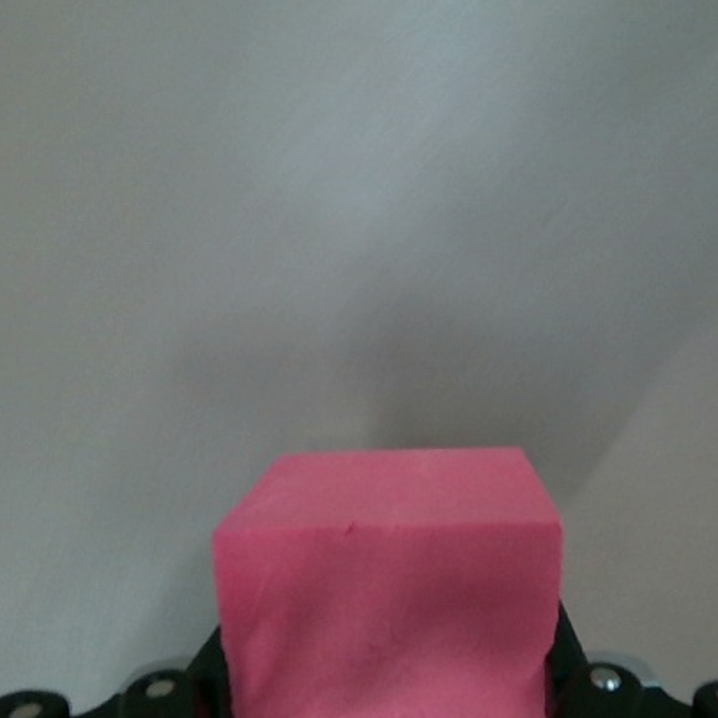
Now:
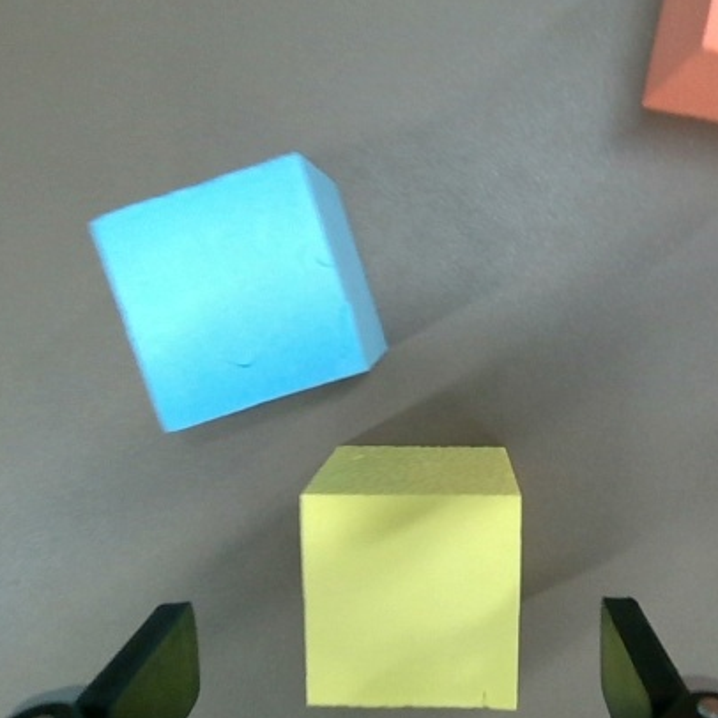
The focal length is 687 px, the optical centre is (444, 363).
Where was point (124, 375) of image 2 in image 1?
out of view
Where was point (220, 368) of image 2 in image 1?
out of view
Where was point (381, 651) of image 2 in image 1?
out of view
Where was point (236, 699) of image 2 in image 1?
[584, 68]
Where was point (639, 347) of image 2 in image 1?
out of view
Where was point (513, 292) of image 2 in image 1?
out of view
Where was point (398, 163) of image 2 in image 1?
out of view
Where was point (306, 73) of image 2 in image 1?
out of view
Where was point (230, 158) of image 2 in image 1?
out of view
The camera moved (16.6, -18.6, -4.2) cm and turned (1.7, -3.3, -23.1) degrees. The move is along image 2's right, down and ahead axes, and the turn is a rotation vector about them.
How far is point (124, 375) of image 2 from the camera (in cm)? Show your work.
Same point in image 1: out of view, so can't triangulate
Depth ≈ 24.3 cm
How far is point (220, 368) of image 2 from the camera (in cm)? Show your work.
Same point in image 1: out of view, so can't triangulate
Depth ≈ 18.5 cm
